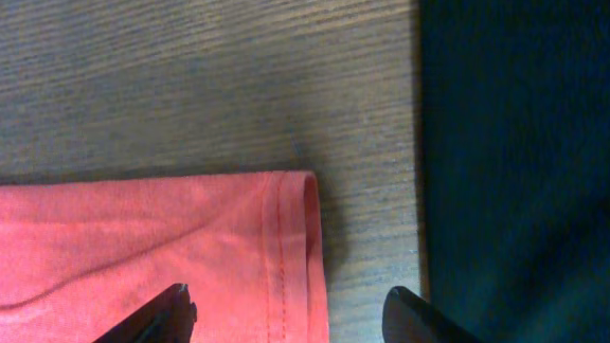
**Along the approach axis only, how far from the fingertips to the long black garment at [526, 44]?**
The long black garment at [526, 44]: 4.8 cm.

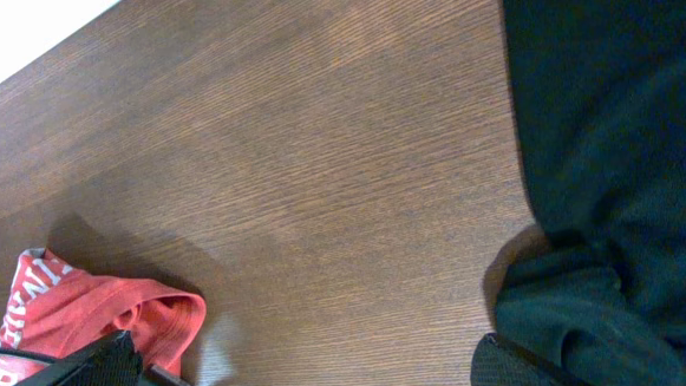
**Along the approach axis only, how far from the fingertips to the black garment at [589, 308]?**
The black garment at [589, 308]: 10.9 cm.

